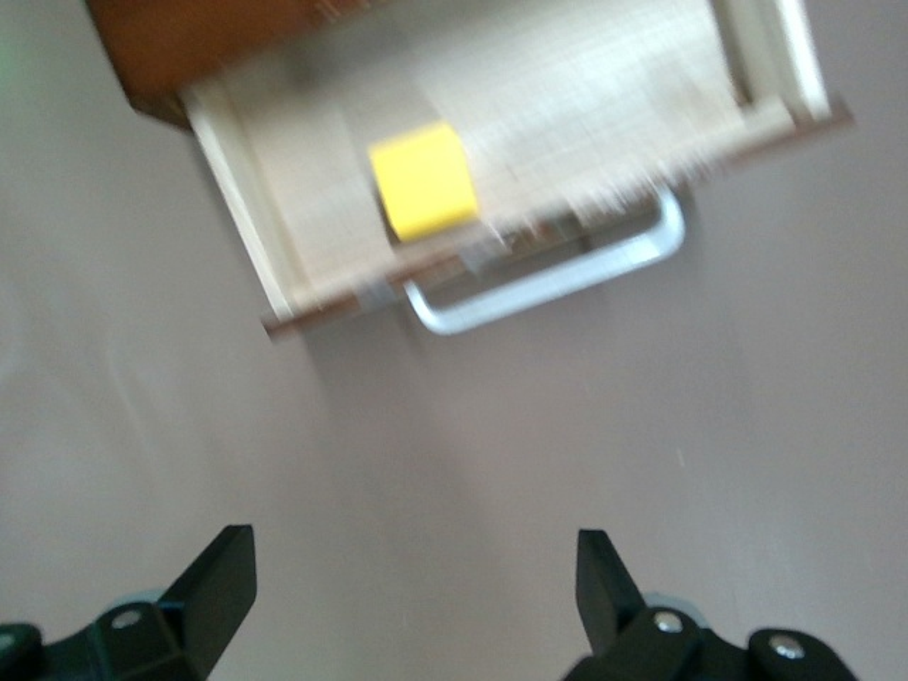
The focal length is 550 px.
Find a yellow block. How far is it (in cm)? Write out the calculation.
Location: (420, 169)
Endpoints: (408, 132), (440, 229)
Span in pixels = √((440 - 408)² + (229 - 132)²) = 102 px
True span ≈ 5.5 cm
Distance = focal length × true span / span in pixels = 550 × 5.5 / 102 = 29.7 cm
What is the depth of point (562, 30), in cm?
32.6
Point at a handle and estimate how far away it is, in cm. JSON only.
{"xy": [626, 256], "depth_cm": 35.5}
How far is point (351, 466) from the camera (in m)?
0.516
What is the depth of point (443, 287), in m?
0.397
